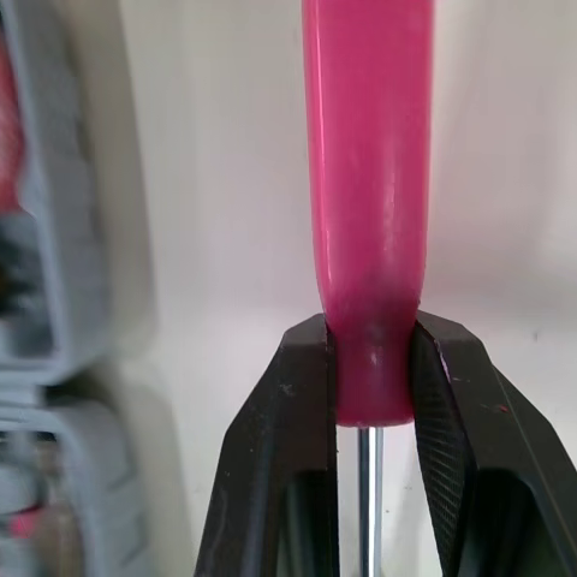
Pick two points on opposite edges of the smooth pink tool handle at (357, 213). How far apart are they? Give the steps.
Actual size ≈ 2.1 cm
Endpoints: (313, 213), (426, 213)
Apparent size = 426 − 313 = 113 px
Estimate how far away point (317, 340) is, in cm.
8.2
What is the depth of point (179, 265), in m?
0.141
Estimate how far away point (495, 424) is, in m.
0.064
